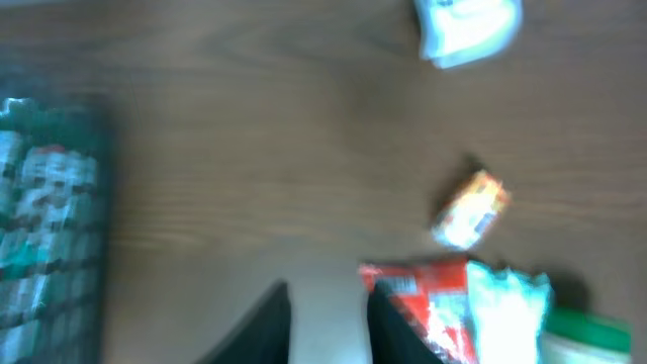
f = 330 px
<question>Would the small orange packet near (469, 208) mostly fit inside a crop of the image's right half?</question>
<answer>Yes</answer>
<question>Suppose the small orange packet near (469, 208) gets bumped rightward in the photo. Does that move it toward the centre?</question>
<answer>No</answer>
